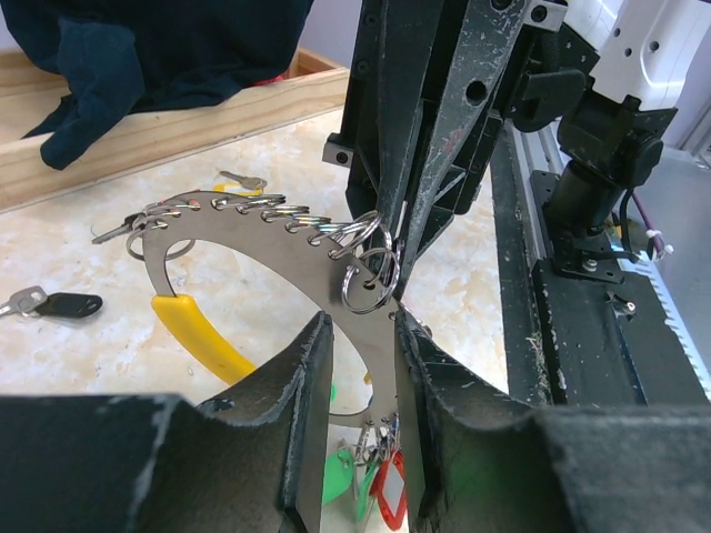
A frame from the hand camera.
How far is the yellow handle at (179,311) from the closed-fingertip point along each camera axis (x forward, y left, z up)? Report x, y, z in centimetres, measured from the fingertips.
(2.7, 7.5, 0.1)
